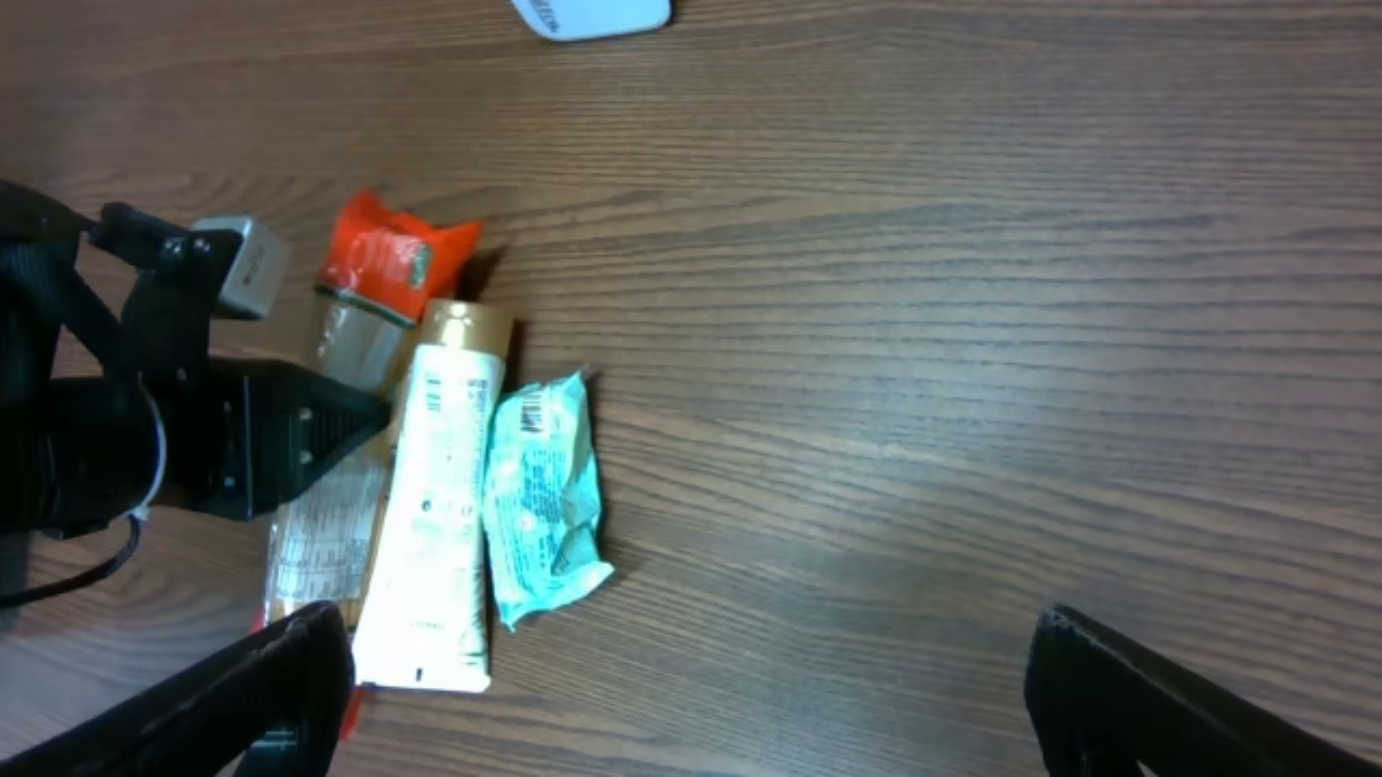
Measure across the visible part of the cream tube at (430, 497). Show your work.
True size ≈ 21.2 cm
Edges: (419, 686), (443, 301)
Size in the image = √((443 - 419)² + (686 - 301)²) = 386 px
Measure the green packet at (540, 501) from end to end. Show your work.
True size ≈ 11.3 cm
Edges: (524, 388), (557, 608)
Size in the image = √((557 - 524)² + (608 - 388)²) = 222 px
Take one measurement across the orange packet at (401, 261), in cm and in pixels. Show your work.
True size ≈ 7.1 cm
Edges: (333, 240), (459, 279)
Size in the image = √((459 - 333)² + (279 - 240)²) = 132 px
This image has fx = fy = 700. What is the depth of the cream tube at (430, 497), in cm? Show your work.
Depth = focal length × true size / size in the image = 700 × 21.2 / 386 = 38.4 cm
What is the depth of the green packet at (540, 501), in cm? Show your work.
Depth = focal length × true size / size in the image = 700 × 11.3 / 222 = 35.6 cm
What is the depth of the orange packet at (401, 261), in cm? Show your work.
Depth = focal length × true size / size in the image = 700 × 7.1 / 132 = 37.7 cm
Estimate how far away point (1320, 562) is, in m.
0.28
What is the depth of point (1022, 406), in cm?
32.0
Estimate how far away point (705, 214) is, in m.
0.38
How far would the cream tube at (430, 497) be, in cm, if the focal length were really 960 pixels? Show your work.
Depth = focal length × true size / size in the image = 960 × 21.2 / 386 = 52.7 cm
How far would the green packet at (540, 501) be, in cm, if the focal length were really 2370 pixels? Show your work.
Depth = focal length × true size / size in the image = 2370 × 11.3 / 222 = 120.6 cm
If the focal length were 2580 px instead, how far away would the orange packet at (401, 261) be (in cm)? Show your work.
Depth = focal length × true size / size in the image = 2580 × 7.1 / 132 = 138.8 cm
